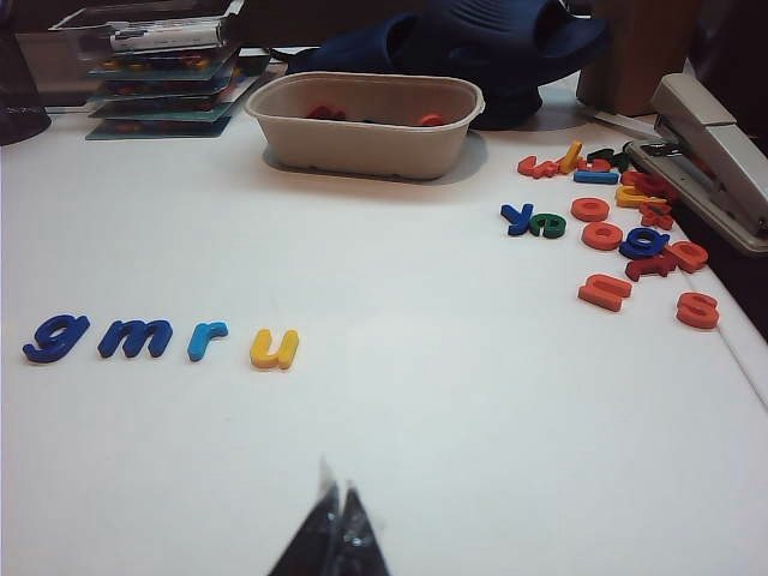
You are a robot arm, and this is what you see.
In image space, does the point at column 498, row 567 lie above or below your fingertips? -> In the picture, the point at column 498, row 567 is below the fingertips.
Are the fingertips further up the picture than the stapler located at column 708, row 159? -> No.
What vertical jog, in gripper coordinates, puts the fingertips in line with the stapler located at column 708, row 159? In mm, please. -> It's 37 millimeters down in the gripper's frame.
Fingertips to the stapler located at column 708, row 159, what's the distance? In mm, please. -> I estimate 368 millimeters.
